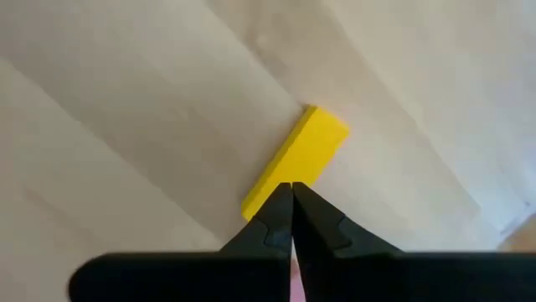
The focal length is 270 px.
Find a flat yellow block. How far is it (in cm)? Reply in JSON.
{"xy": [296, 159], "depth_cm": 15.7}
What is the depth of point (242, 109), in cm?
15.8
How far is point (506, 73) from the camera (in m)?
0.176
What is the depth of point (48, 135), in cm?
14.6
